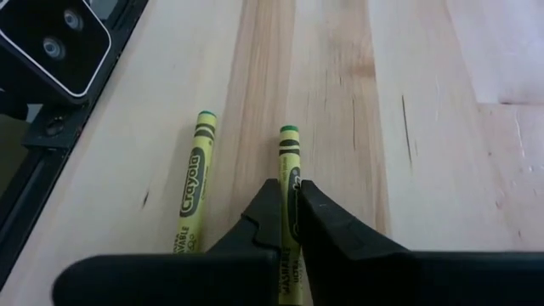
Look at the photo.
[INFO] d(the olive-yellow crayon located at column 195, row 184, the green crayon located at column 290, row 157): 35 millimetres
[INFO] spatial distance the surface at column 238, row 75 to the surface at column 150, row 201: 64 millimetres
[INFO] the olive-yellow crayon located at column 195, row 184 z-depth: 96 millimetres
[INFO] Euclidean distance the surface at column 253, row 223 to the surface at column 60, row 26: 117 millimetres
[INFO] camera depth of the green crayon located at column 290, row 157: 101 millimetres
